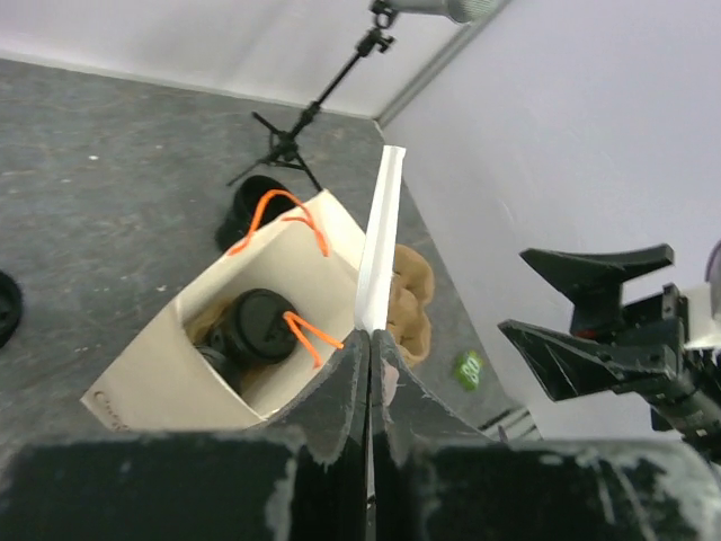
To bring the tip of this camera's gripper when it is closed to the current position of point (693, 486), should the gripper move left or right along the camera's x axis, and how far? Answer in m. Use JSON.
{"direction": "right", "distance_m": 0.019}

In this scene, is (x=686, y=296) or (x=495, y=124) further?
(x=495, y=124)

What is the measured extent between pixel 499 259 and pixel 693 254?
1.122 feet

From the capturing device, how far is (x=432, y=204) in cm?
109.9

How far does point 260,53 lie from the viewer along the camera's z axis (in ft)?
2.774

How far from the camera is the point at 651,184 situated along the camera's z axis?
788 millimetres

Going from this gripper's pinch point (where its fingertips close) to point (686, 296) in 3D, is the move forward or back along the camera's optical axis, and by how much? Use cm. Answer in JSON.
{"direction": "forward", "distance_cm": 23.2}

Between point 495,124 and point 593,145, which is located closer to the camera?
point 593,145

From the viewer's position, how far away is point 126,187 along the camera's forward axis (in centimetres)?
66.9

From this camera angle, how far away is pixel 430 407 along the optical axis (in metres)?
0.083

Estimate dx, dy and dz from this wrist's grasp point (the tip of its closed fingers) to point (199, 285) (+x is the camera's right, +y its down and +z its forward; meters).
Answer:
(-0.125, -0.007, 0.226)

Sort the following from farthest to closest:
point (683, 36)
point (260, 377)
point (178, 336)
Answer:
point (683, 36), point (260, 377), point (178, 336)

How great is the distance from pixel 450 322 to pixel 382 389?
2.957ft

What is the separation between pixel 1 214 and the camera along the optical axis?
1.835 feet

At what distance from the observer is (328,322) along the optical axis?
0.558 meters

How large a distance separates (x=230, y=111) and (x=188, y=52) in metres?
0.113

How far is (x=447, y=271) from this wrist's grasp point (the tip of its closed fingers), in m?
0.921

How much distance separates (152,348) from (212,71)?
604 mm

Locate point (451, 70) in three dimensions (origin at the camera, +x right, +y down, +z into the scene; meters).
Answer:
(0.194, -0.427, 1.032)

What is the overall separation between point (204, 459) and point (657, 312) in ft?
1.456

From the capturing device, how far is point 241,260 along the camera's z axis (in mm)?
483

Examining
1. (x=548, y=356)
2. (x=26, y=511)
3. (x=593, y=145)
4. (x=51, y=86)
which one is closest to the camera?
(x=26, y=511)

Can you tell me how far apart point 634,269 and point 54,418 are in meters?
0.577

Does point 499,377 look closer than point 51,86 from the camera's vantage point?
No

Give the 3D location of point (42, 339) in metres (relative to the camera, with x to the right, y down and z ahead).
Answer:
(-0.340, 0.074, 0.527)

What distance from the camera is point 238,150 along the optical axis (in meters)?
0.826

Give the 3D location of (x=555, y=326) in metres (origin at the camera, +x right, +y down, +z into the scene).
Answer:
(0.376, 0.107, 0.922)
